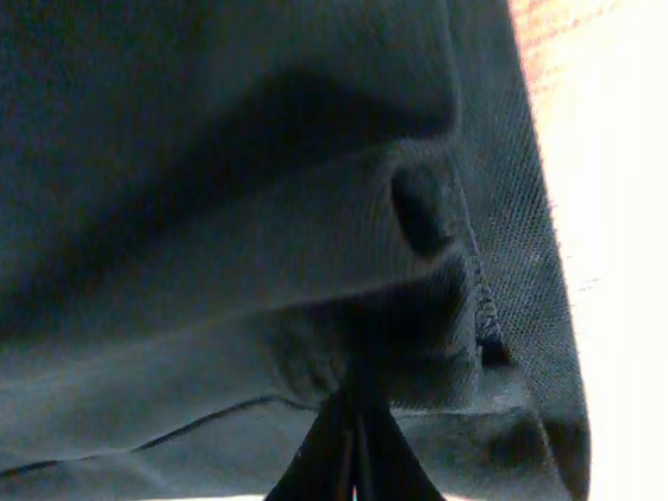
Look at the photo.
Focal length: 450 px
- The surface at [14, 316] — depth, in centimetres?
- Around 13.0 cm.
- The surface at [285, 171] — depth, in centimetres?
- Around 9.2 cm.
- The surface at [658, 270] — depth, in centimetres?
- Around 8.2 cm.
